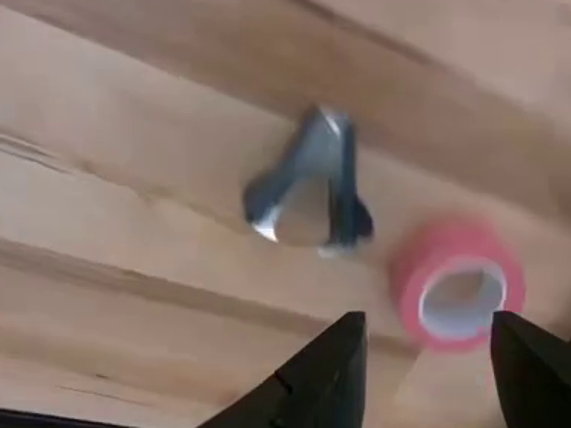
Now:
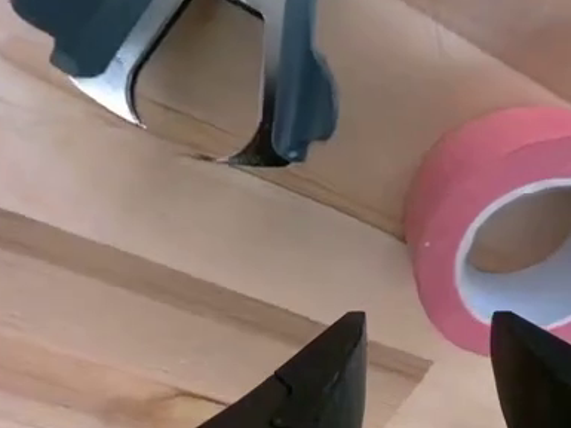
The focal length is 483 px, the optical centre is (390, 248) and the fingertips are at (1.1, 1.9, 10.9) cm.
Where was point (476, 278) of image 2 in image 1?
[429, 311]
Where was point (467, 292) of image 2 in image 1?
[425, 319]
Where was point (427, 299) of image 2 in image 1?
[404, 321]
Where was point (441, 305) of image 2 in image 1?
[411, 325]
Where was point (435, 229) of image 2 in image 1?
[410, 284]
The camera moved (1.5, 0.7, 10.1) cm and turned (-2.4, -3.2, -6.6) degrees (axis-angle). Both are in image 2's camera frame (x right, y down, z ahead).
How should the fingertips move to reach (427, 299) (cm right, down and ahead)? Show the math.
Same point in image 1: (404, 321)
Lens distortion: small
With the camera's turn undone = (404, 321) rotated by (2.4, 3.2, 6.6) degrees = (424, 303)
Disparity in y = 303 - 299 = 4 px, too small to triangulate
Estimated depth ~ 11.2 cm
Right of the camera = (x - centre x) * depth / focal length = (427 - 390) * 11.2 / 483 = 0.9 cm
Down from the camera = (y - centre y) * depth / focal length = (299 - 248) * 11.2 / 483 = 1.2 cm
Offset = (right, down, depth) - fingertips = (0.9, 1.2, 11.2) - (1.1, 1.9, 10.9) = (-0.2, -0.7, 0.3) cm
Is that point where the fingertips would close? maybe
